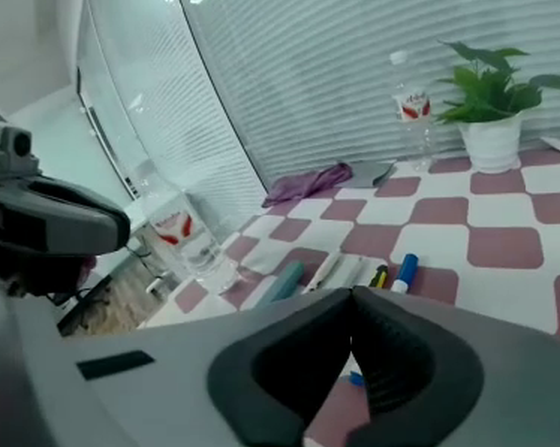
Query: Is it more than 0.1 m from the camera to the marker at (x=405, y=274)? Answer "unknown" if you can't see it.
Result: Yep
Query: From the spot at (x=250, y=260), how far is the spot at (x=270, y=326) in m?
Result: About 0.360 m
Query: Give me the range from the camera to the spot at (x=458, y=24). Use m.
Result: About 0.218 m
